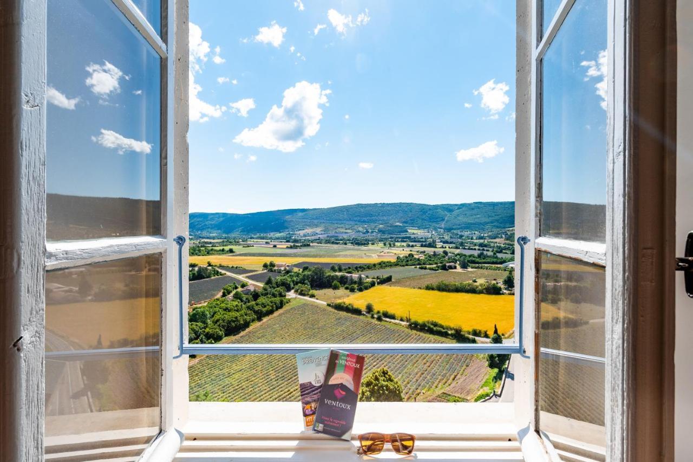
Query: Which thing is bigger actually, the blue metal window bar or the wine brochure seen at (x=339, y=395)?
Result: blue metal window bar
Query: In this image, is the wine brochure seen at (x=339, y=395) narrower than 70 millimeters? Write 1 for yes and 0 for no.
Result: 0
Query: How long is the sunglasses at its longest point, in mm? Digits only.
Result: 132
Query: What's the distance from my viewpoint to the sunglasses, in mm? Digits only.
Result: 975
